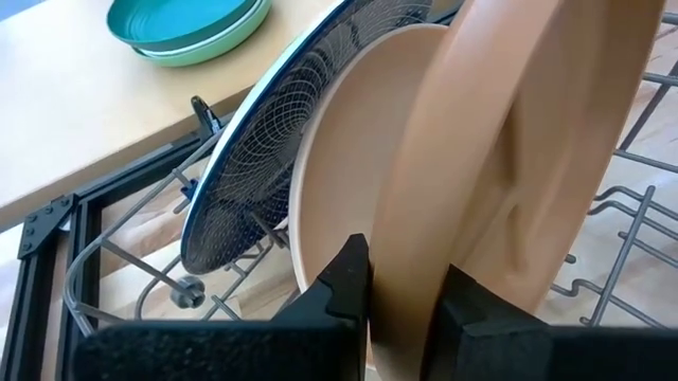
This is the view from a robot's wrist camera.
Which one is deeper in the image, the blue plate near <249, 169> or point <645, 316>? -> point <645, 316>
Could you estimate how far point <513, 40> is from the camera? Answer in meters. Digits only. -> 0.065
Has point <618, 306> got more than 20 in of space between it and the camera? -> nope
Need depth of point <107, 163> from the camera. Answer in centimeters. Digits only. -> 47.7
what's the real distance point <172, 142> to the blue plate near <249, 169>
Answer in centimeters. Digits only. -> 38.3
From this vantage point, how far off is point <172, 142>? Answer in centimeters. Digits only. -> 48.0
